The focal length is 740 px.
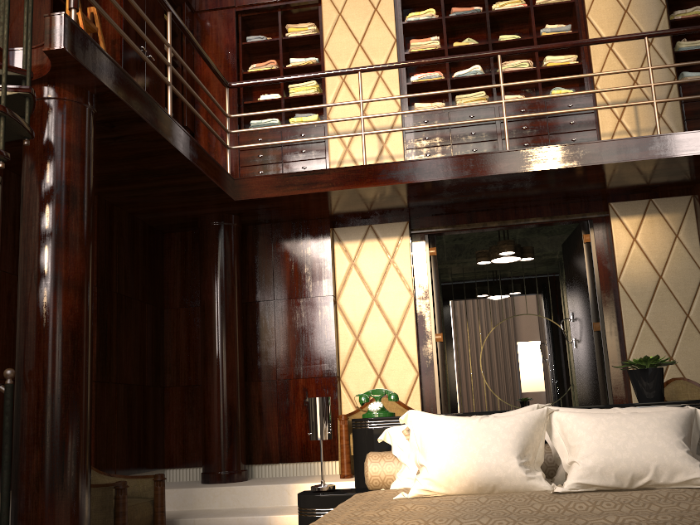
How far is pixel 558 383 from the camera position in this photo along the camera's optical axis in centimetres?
709

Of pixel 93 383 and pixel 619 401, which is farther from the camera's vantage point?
pixel 619 401

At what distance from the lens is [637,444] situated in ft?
7.65

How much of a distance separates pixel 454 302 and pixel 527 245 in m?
0.93

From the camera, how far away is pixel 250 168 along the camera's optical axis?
605 cm

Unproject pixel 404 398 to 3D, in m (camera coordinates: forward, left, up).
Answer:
(5.41, -0.40, -1.01)

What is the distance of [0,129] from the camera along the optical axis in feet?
8.84

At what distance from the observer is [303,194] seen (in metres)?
5.09

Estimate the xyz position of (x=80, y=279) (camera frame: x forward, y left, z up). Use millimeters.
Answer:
(3215, 1169, -76)

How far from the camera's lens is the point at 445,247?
7218 millimetres

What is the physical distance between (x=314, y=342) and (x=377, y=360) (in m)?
0.49

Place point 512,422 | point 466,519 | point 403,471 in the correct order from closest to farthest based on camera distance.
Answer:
point 466,519 < point 512,422 < point 403,471

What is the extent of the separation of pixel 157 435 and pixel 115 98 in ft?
9.36

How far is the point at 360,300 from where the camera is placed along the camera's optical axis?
562cm

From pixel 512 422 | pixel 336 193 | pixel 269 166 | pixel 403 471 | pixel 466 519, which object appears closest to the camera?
pixel 466 519

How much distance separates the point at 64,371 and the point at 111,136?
1420 mm

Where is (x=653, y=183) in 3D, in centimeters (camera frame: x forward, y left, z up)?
(524, -217, 56)

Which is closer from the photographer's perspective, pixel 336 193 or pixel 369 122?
pixel 336 193

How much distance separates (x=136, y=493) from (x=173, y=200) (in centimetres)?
198

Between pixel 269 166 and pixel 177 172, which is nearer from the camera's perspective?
pixel 177 172

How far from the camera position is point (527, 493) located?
235 cm

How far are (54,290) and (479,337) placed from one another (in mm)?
4927

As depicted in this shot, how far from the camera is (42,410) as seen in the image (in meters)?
3.02
